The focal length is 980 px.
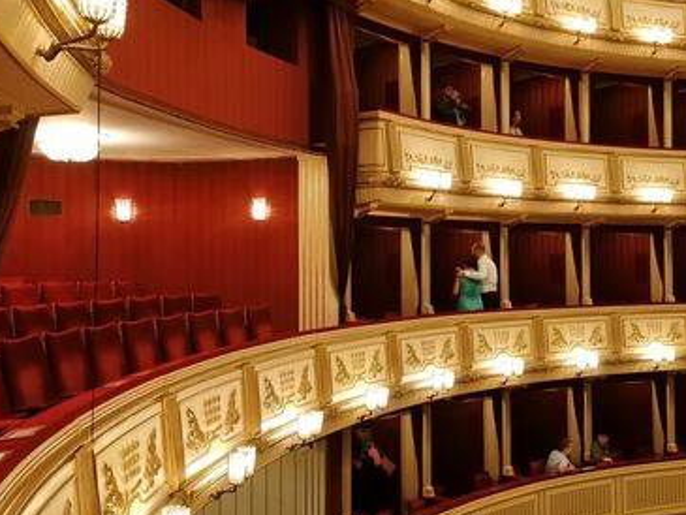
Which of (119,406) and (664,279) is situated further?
(664,279)

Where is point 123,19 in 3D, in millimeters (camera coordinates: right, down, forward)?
(-703, -763, 3216)

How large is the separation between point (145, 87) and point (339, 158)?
2.51 m

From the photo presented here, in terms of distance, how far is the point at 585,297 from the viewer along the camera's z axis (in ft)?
38.7

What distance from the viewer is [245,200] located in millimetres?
8514

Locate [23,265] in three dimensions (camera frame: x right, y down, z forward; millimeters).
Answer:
(-2576, 68, 8173)

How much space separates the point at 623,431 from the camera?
12.2 metres

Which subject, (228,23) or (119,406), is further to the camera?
(228,23)

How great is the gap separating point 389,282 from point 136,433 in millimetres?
6172

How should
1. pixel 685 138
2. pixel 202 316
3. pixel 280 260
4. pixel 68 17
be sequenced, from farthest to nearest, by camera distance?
pixel 685 138 → pixel 280 260 → pixel 202 316 → pixel 68 17

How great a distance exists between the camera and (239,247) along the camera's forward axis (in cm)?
849

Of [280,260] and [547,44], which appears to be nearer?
[280,260]

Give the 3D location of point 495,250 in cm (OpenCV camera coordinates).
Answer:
(181, -8, 1163)

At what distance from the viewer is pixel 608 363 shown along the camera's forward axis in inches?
441

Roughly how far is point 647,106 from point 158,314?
8086 mm

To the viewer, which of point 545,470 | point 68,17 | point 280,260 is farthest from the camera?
point 545,470

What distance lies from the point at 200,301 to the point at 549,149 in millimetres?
4803

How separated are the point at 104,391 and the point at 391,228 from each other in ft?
21.5

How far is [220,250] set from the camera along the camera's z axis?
338 inches

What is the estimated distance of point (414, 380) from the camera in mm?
8580

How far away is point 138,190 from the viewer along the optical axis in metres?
8.83

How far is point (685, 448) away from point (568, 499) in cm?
317

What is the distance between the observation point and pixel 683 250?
12895 millimetres
